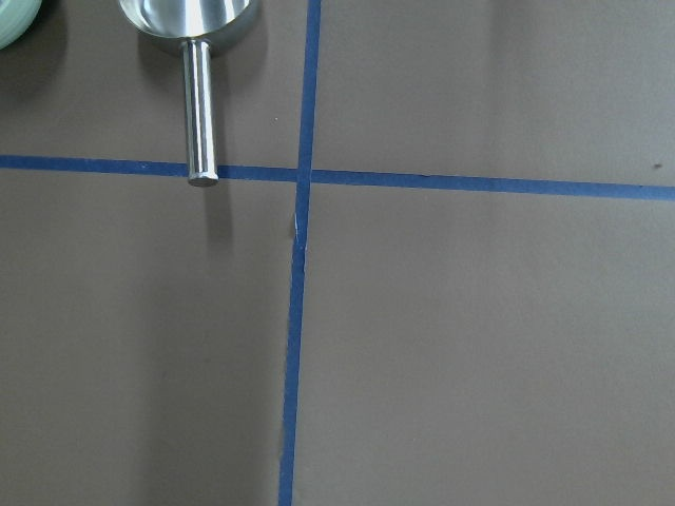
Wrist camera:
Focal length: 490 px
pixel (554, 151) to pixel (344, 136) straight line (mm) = 155
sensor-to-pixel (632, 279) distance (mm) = 353
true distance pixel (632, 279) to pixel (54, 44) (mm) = 462
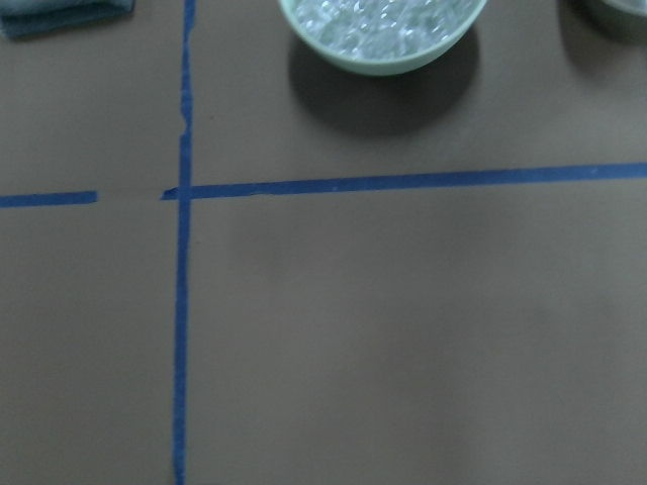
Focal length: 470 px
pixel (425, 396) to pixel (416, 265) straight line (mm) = 86
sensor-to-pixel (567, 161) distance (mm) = 308
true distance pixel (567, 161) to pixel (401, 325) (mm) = 154
